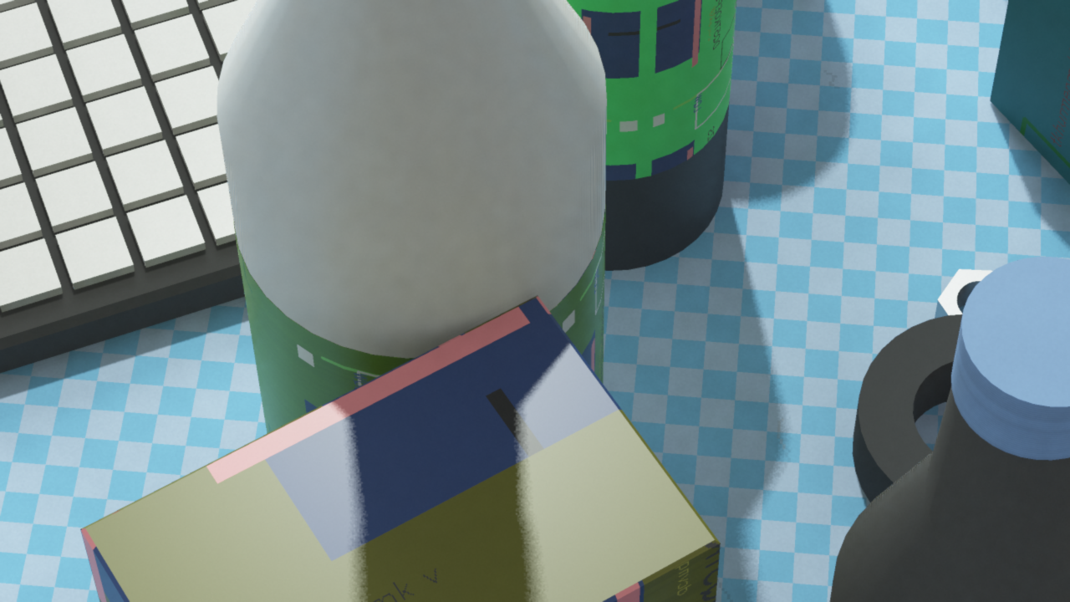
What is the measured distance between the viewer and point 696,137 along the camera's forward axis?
765 mm

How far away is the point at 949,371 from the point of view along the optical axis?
2.506 feet

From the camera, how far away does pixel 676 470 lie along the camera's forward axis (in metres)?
0.77

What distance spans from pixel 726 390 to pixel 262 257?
205mm

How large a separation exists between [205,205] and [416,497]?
0.23 m

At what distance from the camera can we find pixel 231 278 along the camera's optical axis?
0.79m

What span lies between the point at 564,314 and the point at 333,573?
0.08 meters

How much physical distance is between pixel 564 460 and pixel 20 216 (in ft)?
0.84

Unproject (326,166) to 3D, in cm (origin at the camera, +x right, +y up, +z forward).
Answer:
(-3.9, 2.5, 57.0)

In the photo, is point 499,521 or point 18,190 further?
point 18,190

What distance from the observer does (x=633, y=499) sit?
1.888 feet

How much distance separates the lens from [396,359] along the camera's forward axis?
607 mm

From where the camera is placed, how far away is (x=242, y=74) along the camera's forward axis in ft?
1.92

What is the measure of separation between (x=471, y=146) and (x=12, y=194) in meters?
0.26

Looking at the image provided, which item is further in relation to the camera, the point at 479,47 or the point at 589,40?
the point at 589,40

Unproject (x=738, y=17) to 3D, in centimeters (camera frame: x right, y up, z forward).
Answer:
(5.6, 7.8, 84.6)

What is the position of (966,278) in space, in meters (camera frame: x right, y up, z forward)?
(0.110, 0.006, 0.785)

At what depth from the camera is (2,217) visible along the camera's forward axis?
2.592ft

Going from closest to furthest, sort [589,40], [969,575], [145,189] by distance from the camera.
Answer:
[969,575] < [589,40] < [145,189]

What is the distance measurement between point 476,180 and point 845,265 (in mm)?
247

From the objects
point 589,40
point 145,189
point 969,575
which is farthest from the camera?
point 145,189

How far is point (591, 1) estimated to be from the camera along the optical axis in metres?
0.71
